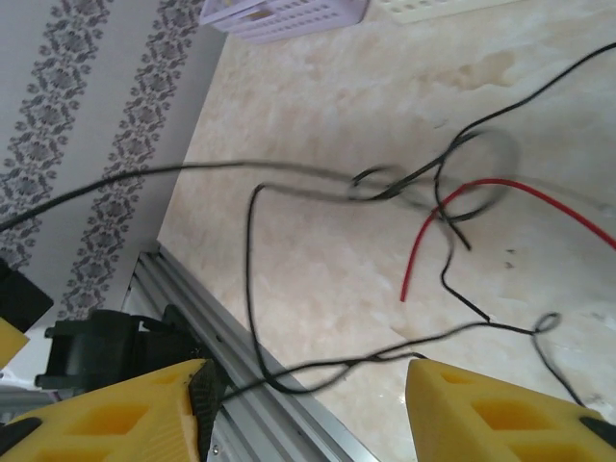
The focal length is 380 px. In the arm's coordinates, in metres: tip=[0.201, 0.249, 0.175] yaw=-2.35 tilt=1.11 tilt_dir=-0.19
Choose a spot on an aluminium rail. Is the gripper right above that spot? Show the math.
Aluminium rail: pixel (280, 418)
Where the gripper would land: (545, 382)
Gap right in the image ≈ -0.221 m
Gap up in the image ≈ -0.026 m
Image right, in the arm's axes = (cos(yaw), sin(yaw)) = (cos(-2.35), sin(-2.35)) = (-0.703, -0.711)
Image up, in the arm's axes = (-sin(yaw), cos(yaw)) = (0.711, -0.703)
Move = gap right * image right + gap up * image up = -0.221 * (-0.703, -0.711) + (-0.026) * (0.711, -0.703) = (0.137, 0.175) m
Target = tip + move = (0.201, 0.249) + (0.137, 0.175) = (0.338, 0.424) m
Length of the move = sqrt(0.137^2 + 0.175^2) = 0.222 m
Lined up (within 0.02 m)? 0.222 >= 0.02, so no
